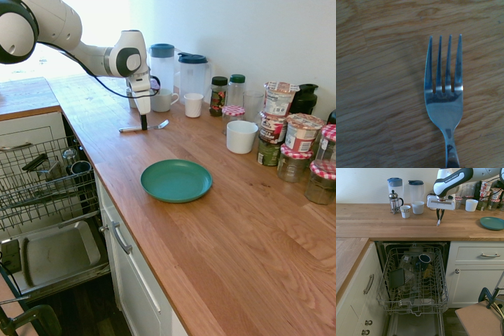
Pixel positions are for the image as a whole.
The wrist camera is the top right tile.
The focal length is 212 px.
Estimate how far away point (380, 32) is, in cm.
16.6
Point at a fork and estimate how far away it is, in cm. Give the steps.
Location: (444, 105)
Edge pixels: (424, 101), (462, 101)
Size in pixels = 462 - 424 = 38 px
True size ~ 2.7 cm
Distance from the camera = focal length * true size / size in pixels = 212 * 2.7 / 38 = 15.1 cm
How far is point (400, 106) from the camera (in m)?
0.16
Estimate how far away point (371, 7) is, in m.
0.17
